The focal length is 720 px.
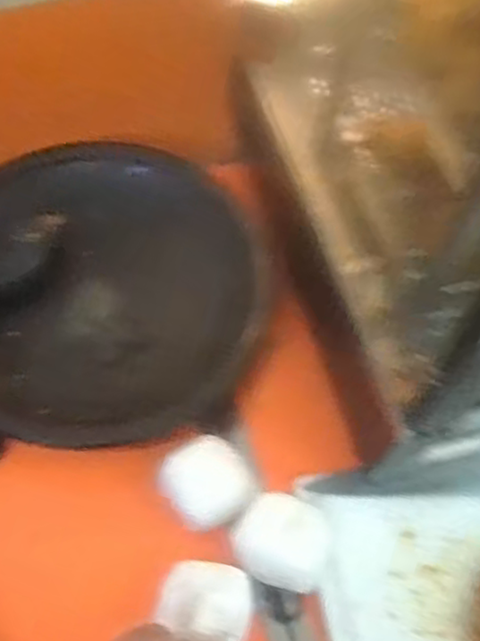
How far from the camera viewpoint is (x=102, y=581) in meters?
0.598

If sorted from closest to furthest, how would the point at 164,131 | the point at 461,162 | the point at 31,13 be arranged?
1. the point at 461,162
2. the point at 31,13
3. the point at 164,131

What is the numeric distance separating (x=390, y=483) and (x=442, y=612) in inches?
4.61

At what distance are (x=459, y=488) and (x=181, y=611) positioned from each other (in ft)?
0.904

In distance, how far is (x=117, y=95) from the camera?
2.896 ft

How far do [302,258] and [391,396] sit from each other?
16.9cm

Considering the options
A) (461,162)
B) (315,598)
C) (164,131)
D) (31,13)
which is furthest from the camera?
(164,131)

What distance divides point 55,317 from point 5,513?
0.650ft

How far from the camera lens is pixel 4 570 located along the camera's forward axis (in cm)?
57.9

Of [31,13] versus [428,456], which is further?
[31,13]

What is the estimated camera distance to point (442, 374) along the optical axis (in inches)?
19.94

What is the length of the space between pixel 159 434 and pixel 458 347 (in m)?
0.276

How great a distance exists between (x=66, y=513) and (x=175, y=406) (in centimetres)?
13.9

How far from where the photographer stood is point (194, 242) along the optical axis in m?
0.742

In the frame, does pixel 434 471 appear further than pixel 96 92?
No

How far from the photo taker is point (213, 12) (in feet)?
2.898

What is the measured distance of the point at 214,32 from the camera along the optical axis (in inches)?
34.76

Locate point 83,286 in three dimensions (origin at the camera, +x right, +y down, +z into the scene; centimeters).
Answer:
(-15.6, -3.1, 71.4)

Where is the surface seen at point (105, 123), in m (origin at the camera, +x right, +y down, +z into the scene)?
(-0.161, -0.224, 0.885)

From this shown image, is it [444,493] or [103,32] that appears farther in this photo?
[103,32]

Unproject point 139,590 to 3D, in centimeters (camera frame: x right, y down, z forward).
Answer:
(-8.7, 23.8, 59.6)

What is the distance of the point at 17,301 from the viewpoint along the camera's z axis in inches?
27.27

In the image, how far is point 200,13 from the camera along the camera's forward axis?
0.882m
